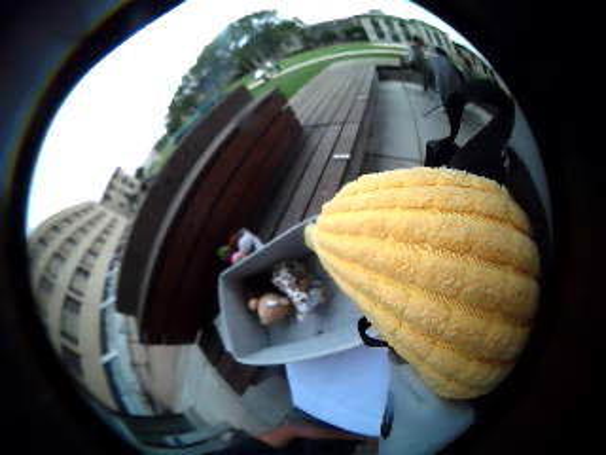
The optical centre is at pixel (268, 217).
The segment joining point (347, 148) and point (356, 131) has a length of 9.5 in.
Point (264, 167) and point (205, 194) are 20.4 in apart.
Depth comparison of point (247, 139) and point (326, 192): the farther is point (247, 139).
Point (264, 167) is more remote from the camera than point (347, 148) by 8.7 in.
The scene depth at point (205, 194) is 36.8 in.
Point (356, 131) sits 38.6 in from the camera.
